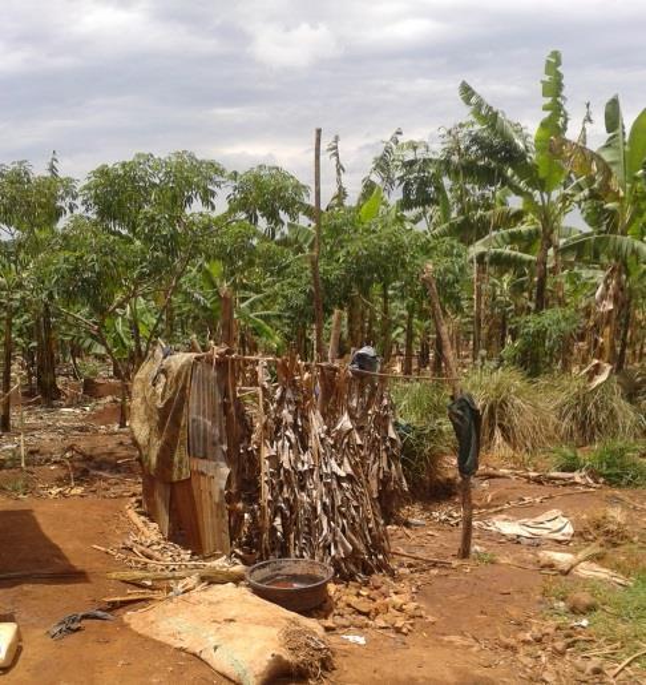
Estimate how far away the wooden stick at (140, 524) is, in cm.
709.4
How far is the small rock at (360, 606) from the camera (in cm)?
572.5
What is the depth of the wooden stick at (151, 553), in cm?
639.5
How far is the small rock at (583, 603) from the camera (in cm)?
576.6
